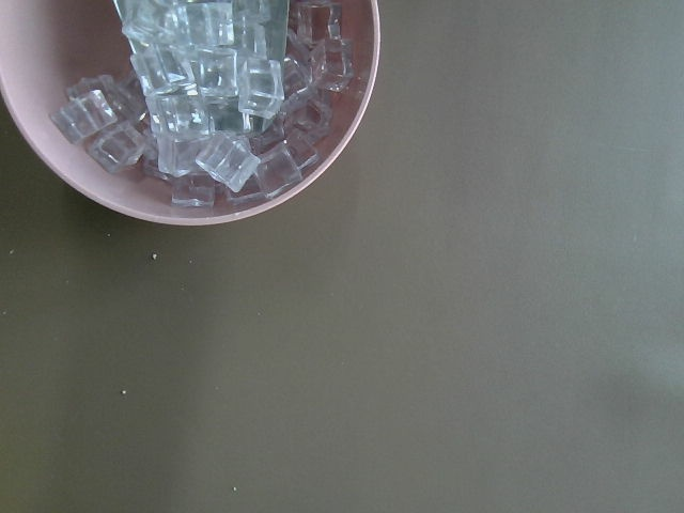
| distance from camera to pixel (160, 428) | 35.4 centimetres |
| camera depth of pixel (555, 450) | 37.1 centimetres |
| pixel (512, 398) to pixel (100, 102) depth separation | 8.3 centimetres |
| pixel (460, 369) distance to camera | 36.5 centimetres |
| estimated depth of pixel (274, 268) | 35.6 centimetres |
